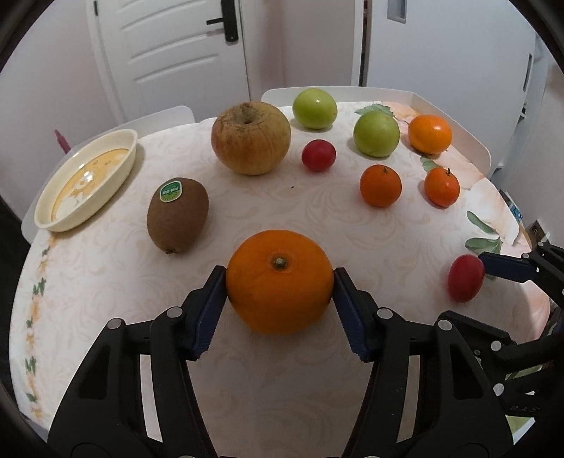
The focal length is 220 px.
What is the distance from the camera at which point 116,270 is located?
0.14 meters

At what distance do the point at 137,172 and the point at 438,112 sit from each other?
17.15 inches

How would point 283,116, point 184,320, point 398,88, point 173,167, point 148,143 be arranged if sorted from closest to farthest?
point 184,320 < point 283,116 < point 173,167 < point 148,143 < point 398,88

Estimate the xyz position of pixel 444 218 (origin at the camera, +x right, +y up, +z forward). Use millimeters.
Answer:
(149, -3, 156)

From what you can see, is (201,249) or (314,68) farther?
(314,68)

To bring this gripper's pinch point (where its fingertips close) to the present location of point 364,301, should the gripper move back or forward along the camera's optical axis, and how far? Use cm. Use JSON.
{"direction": "back", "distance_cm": 4.8}

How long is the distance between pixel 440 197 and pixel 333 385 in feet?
0.56

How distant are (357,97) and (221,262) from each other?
12.21 inches

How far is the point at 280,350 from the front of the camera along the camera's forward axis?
0.10 metres

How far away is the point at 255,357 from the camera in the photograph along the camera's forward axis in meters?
0.10

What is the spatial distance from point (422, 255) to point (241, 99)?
3.818 ft

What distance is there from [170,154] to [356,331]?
26.8cm

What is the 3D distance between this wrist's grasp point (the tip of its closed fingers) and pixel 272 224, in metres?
0.04

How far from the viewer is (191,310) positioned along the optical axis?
0.08m

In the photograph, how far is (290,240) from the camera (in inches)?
4.11

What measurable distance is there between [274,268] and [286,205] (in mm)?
88

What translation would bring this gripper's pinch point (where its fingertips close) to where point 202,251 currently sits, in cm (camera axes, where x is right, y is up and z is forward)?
(-5.7, 0.9, 2.0)

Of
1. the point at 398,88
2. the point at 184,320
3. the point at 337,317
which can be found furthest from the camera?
the point at 398,88

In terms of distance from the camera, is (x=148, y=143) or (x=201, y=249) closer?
(x=201, y=249)

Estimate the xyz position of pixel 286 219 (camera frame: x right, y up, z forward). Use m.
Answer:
(0.004, -0.003, 0.165)

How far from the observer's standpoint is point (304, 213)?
0.17m

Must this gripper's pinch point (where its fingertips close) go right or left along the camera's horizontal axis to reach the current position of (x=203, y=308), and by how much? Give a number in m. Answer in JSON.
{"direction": "left", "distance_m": 0.031}

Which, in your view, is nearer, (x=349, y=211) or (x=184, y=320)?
(x=184, y=320)

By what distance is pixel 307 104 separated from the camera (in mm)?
228

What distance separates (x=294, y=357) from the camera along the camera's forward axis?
0.10m

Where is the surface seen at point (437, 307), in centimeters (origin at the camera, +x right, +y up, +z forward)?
(10.7, -6.2, 10.9)

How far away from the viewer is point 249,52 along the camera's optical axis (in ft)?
2.76
